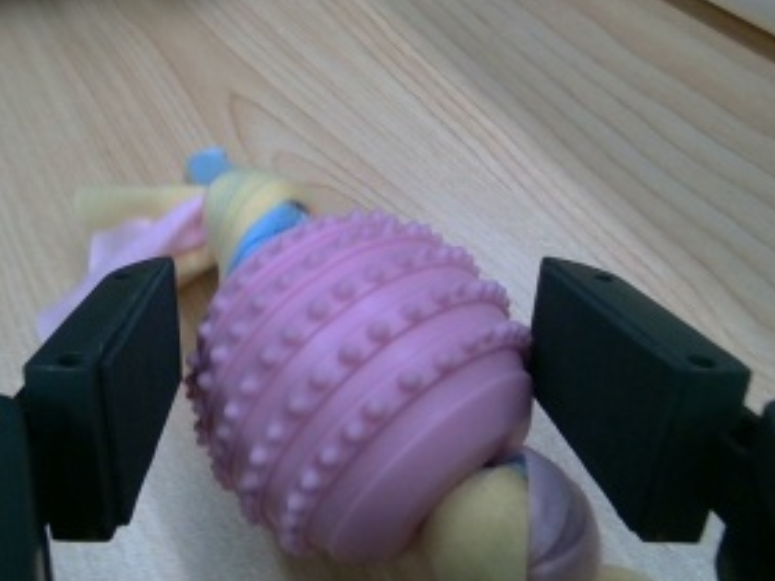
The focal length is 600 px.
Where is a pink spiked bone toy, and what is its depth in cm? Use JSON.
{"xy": [358, 383], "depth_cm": 7.2}
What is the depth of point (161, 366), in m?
0.090
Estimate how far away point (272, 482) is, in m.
0.075
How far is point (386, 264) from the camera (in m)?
0.080
